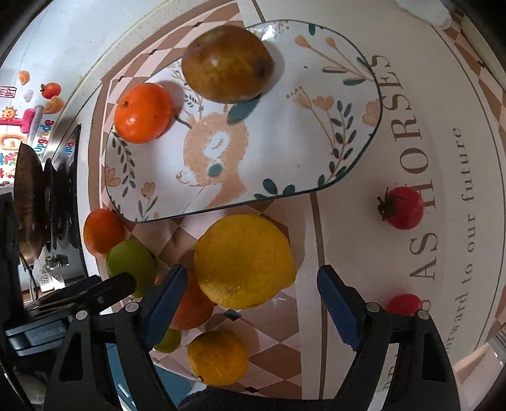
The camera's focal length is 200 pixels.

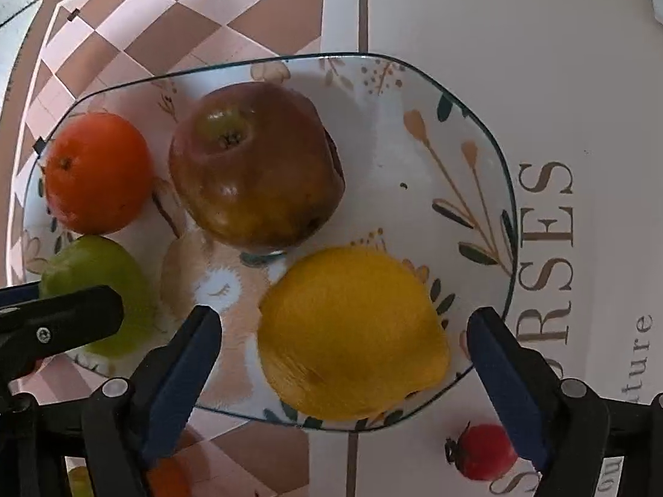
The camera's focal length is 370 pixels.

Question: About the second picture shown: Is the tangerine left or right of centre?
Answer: left

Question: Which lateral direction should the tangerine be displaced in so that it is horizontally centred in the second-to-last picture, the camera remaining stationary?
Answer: right

